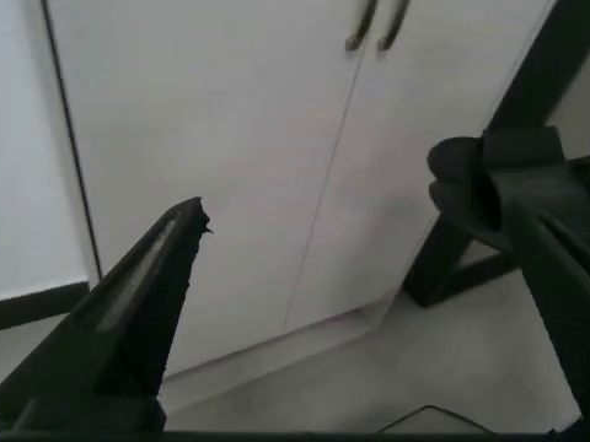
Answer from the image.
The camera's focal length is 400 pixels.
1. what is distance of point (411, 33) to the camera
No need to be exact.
Approx. 0.44 metres
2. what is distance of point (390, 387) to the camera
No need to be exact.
Approx. 0.85 metres
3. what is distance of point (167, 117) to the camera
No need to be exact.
Approx. 0.35 metres
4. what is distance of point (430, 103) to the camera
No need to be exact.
Approx. 0.53 metres
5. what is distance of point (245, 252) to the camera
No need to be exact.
Approx. 0.52 metres
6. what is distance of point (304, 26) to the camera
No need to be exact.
Approx. 0.37 metres
